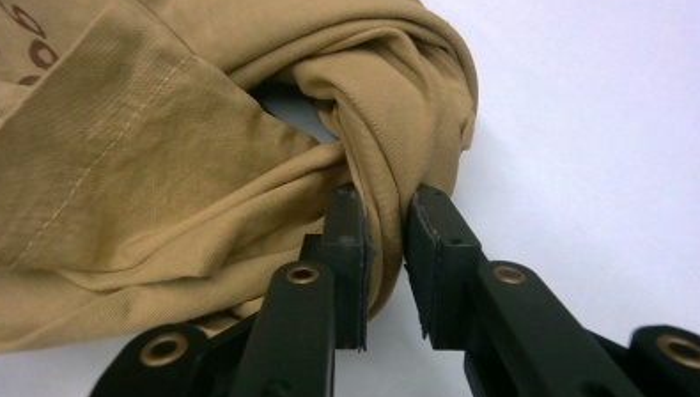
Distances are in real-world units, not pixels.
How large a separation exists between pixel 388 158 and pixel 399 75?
0.082 feet

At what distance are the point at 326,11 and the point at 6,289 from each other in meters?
0.110

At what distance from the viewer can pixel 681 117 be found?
6.64 inches

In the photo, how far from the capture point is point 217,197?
0.118 m

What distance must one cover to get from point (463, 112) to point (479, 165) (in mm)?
40

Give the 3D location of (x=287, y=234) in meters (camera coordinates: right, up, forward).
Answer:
(-0.018, -0.011, 0.116)

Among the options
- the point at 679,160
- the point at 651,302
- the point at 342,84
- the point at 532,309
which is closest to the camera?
the point at 532,309

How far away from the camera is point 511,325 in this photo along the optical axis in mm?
58

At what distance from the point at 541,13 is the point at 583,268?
4.82 inches

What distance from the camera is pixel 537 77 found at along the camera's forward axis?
168 mm

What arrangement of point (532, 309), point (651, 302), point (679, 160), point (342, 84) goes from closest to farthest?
point (532, 309), point (342, 84), point (651, 302), point (679, 160)

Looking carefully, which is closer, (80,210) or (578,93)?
(80,210)

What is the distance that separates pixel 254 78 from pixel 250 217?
0.046 m

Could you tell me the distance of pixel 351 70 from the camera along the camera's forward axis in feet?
0.335

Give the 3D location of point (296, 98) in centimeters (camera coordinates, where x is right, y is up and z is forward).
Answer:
(-2.0, 3.8, 14.4)

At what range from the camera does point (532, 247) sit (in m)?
0.140

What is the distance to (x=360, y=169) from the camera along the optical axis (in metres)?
0.098

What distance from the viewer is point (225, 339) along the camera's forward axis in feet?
0.208

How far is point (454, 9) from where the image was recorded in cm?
17.7

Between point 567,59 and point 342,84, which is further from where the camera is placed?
point 567,59

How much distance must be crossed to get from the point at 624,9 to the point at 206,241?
22.2 cm

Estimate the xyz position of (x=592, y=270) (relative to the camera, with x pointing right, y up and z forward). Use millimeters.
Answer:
(88, -26, 139)
